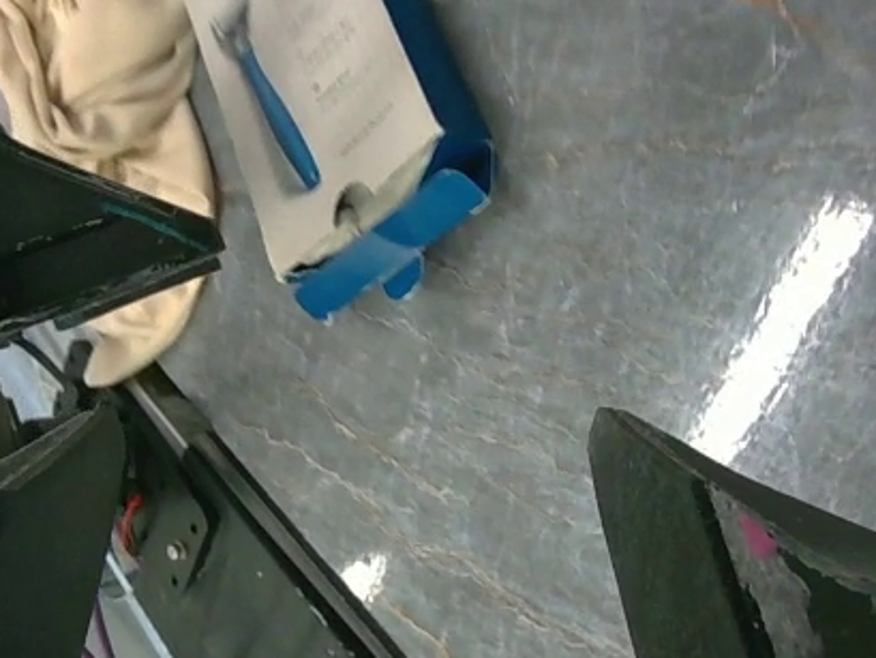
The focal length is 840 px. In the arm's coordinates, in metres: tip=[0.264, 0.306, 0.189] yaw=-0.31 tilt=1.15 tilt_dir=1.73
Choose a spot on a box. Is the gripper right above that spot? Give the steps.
Box: at (358, 133)
Going straight down, the gripper lands at: (738, 407)
Offset right in the picture ≈ -0.136 m
Offset up in the picture ≈ 0.113 m
Picture right, in the arm's axes = (cos(yaw), sin(yaw)) = (cos(-0.31), sin(-0.31)) = (0.952, -0.305)
Picture up, in the arm's axes = (-sin(yaw), cos(yaw)) = (0.305, 0.952)
Move = offset right × picture right + offset up × picture up = -0.136 × (0.952, -0.305) + 0.113 × (0.305, 0.952) = (-0.095, 0.149) m
Target = tip + move = (0.264, 0.306) + (-0.095, 0.149) = (0.169, 0.455) m
Length of the move = √((-0.095)² + 0.149²) = 0.177 m
Lined up (within 0.02 m)? 0.177 ≥ 0.02, so no
